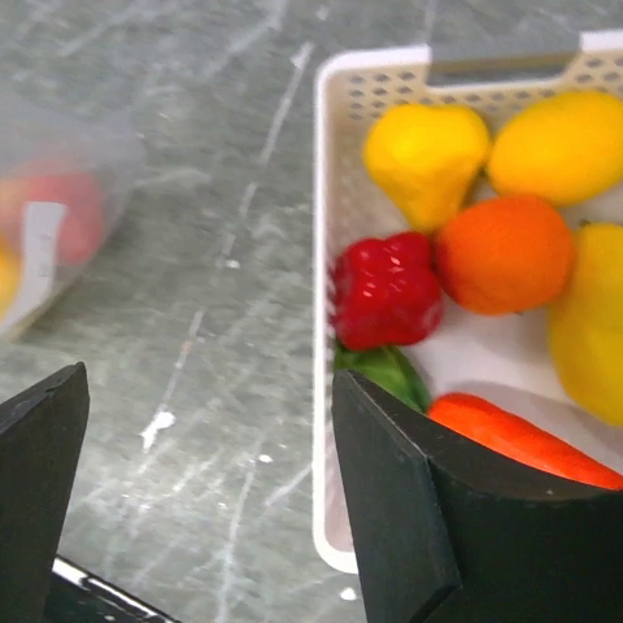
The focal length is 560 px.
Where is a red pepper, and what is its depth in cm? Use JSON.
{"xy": [388, 299], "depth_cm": 31.2}
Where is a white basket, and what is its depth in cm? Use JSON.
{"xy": [483, 357], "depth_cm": 37.6}
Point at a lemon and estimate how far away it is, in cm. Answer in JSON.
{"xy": [563, 156], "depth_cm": 32.5}
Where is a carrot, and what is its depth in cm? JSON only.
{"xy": [471, 415], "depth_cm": 33.4}
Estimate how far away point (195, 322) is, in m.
0.421
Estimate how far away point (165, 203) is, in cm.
43.3
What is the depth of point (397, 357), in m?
0.364
